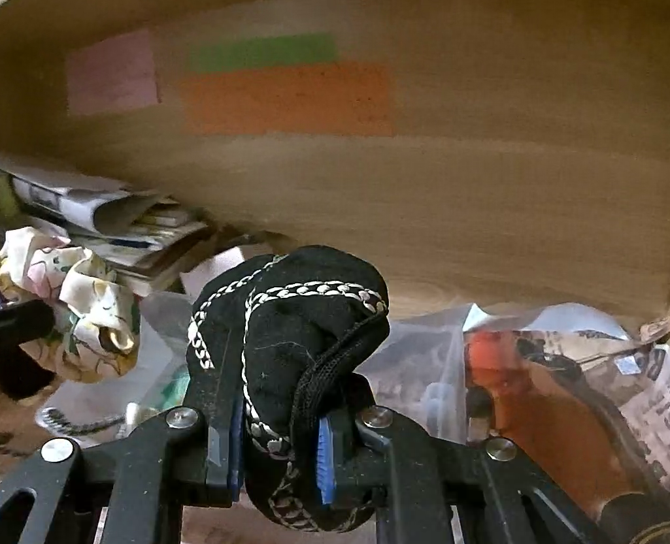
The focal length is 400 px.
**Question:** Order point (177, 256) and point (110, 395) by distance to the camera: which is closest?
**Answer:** Point (110, 395)

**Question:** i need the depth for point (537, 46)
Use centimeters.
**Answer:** 26.0 cm

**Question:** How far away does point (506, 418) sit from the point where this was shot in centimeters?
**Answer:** 29.8 cm

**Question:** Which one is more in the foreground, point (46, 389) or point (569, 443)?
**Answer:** Point (569, 443)

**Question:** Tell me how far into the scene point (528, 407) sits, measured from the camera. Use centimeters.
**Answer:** 30.8 cm

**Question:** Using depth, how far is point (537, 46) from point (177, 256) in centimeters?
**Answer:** 36.8 cm

